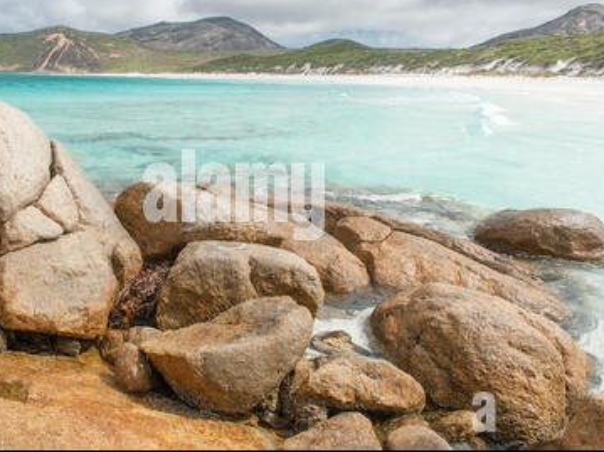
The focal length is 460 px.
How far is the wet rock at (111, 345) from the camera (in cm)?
429.3
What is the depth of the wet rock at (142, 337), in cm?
413.5
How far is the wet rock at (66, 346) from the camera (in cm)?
410.5
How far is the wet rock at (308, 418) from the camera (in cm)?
337.7
